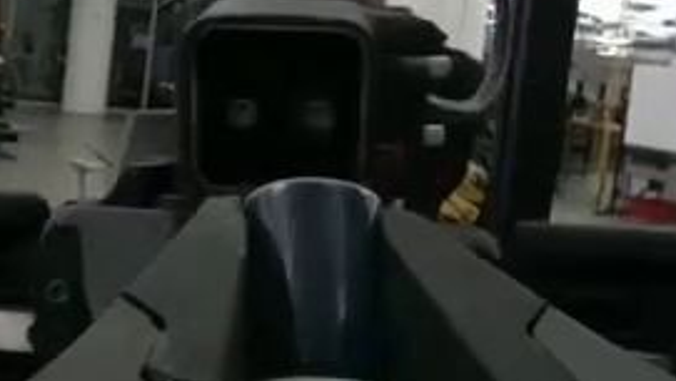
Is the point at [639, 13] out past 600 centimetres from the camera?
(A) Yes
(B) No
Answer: B
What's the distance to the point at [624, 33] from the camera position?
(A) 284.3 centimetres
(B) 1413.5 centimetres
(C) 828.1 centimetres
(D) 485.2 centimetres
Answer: D
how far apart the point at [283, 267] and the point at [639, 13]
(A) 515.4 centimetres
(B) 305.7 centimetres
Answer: A
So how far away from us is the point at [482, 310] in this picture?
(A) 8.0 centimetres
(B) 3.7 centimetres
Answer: A
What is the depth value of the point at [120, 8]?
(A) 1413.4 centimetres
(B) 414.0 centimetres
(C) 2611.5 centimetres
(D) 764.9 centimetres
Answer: B
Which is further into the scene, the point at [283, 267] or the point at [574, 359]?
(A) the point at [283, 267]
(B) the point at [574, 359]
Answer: A
